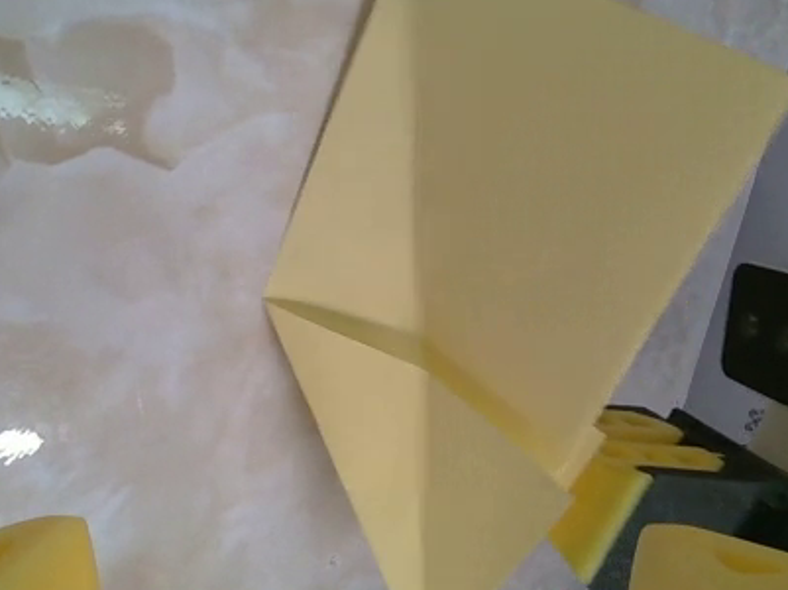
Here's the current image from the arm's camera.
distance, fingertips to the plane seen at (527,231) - 95 millimeters.
